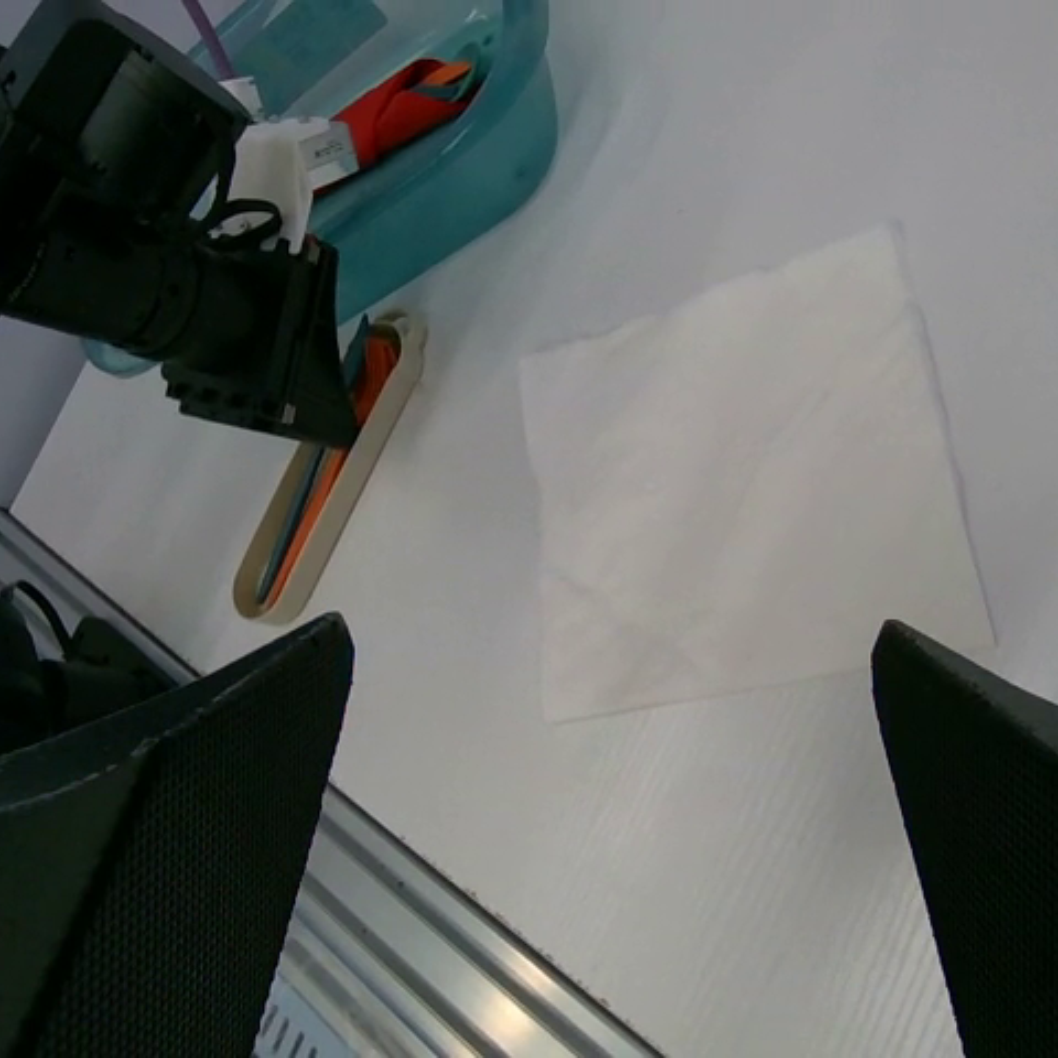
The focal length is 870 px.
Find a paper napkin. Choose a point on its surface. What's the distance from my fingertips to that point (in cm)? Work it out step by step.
Where the fingertips would meet: pixel (608, 632), depth ≈ 14.9 cm
Paper napkin: pixel (754, 497), depth ≈ 38.6 cm
Forward = object depth − fingertip depth = 38.6 − 14.9 = 23.7 cm
Right of the fingertips ≈ 6.1 cm
Down from the fingertips ≈ -3.2 cm
Straight-line distance = √(forward² + right² + down²) = √(23.7² + 6.1² + (-3.2)²) = 24.7 cm
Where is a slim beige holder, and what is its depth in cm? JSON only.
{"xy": [287, 569], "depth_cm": 50.2}
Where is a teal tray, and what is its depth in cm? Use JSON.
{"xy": [479, 166], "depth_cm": 46.4}
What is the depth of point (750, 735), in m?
0.357
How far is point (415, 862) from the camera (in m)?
0.420
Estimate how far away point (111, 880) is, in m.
0.080
